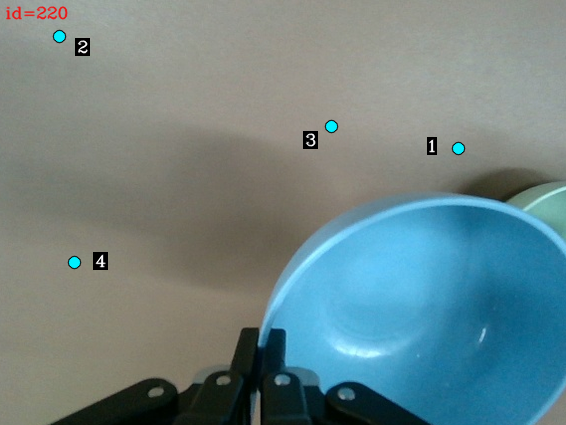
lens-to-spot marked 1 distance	12.5 inches.
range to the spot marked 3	12.2 inches.
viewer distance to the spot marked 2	11.1 inches.
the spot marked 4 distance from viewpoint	13.3 inches.
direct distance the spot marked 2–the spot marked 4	7.2 inches.
